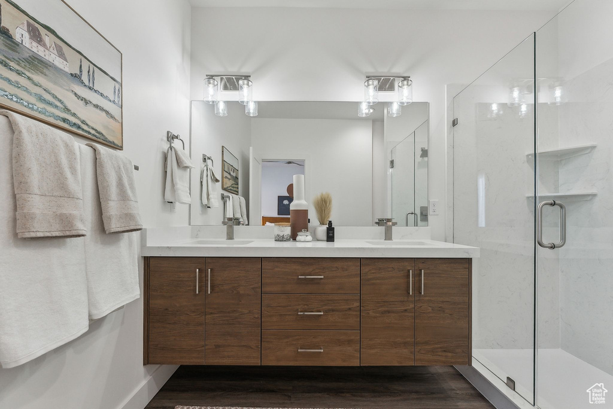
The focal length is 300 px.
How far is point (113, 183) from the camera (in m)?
1.18
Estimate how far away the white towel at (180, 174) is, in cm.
180.1
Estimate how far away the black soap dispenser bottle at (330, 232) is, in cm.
203.9
